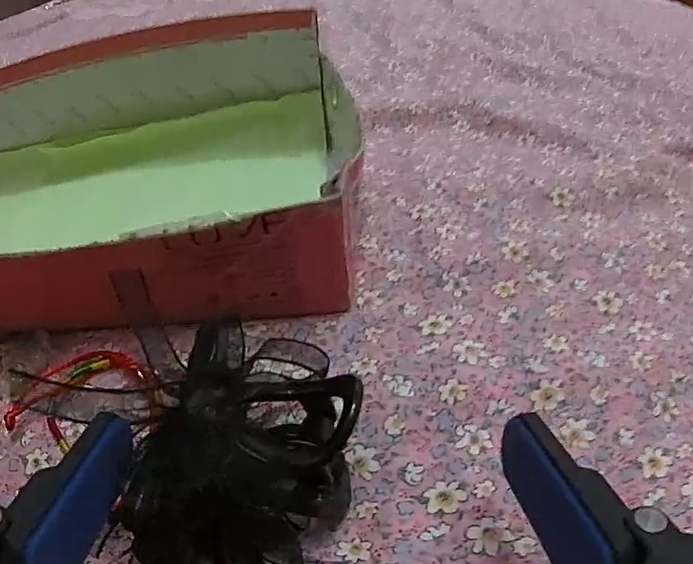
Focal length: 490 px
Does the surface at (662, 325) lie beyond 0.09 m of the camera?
yep

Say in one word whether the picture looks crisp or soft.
Soft

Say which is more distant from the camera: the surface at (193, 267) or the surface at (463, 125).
The surface at (463, 125) is more distant.

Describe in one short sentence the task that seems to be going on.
The gripper seems to be reaching for a black hair accessory, perhaps to put it in the open box.

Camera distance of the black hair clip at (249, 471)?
It's about 0.114 m away.

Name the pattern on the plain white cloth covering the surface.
The cloth isn't plain white; it's pinkish with a floral pattern.

